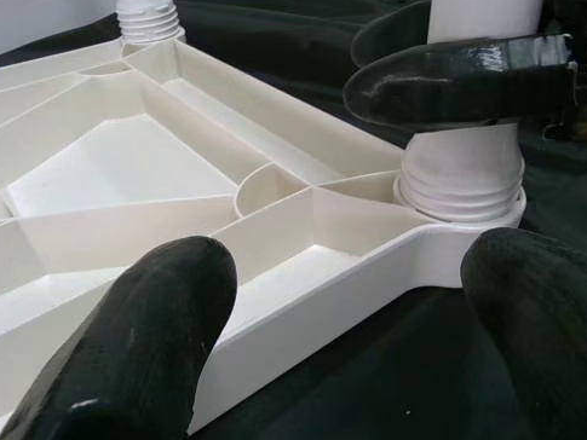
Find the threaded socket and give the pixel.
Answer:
[460, 185]

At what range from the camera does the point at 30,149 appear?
0.778 feet

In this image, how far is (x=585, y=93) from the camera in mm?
116

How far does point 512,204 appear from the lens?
14.6 centimetres

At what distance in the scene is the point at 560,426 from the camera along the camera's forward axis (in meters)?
0.065

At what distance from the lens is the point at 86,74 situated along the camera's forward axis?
28.8 centimetres

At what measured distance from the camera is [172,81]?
31.6 cm

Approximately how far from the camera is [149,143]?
25.3 centimetres

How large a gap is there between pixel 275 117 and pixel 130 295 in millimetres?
184

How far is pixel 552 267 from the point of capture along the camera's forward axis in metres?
0.072

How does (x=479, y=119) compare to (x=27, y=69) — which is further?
(x=27, y=69)

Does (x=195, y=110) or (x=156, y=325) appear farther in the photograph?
(x=195, y=110)

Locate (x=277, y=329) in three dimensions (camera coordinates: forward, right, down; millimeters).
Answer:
(122, -4, 27)

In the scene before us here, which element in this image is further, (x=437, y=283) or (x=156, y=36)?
(x=156, y=36)

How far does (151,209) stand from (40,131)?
12.2 cm

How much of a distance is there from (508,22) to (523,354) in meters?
0.079

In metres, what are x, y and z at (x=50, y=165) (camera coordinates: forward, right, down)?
(0.241, -0.117, -0.026)

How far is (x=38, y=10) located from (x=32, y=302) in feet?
1.436
